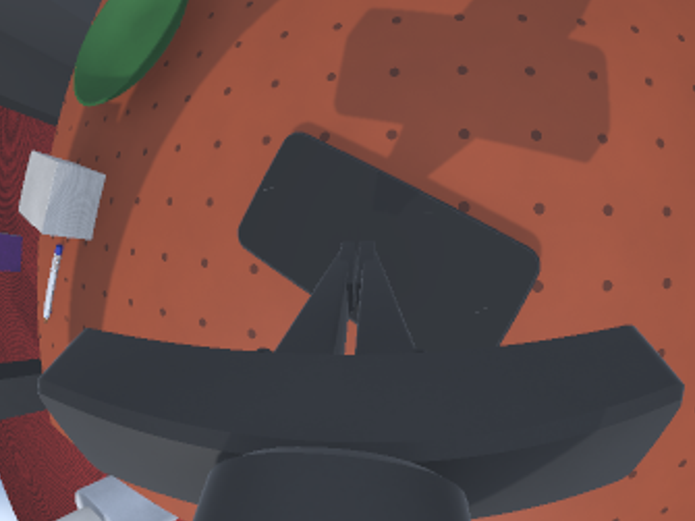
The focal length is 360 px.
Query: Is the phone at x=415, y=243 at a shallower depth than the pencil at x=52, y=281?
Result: yes
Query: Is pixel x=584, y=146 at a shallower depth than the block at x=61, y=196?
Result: yes
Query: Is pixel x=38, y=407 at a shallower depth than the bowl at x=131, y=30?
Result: no
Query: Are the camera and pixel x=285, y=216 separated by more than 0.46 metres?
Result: no
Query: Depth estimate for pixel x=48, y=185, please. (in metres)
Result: 0.212 metres
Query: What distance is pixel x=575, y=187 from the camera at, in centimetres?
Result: 15.2 centimetres
